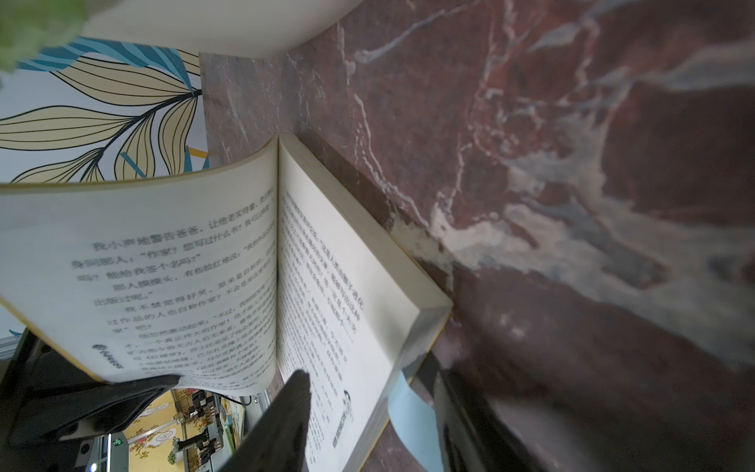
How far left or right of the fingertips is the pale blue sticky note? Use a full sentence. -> The lateral move that lines the hand up with the pale blue sticky note is 0.015 m to the right.
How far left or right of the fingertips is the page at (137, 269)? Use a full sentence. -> The lateral move that lines the hand up with the page at (137, 269) is 0.106 m to the left.
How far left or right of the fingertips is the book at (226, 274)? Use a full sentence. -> The lateral move that lines the hand up with the book is 0.081 m to the left.
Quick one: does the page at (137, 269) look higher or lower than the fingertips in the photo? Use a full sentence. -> The page at (137, 269) is higher in the photo.
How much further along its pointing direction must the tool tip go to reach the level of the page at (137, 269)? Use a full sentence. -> Along the gripper's pointing direction, the page at (137, 269) lies ahead of the fingertips by 0.036 m.
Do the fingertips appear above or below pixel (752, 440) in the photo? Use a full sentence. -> In the photo, the fingertips are above pixel (752, 440).
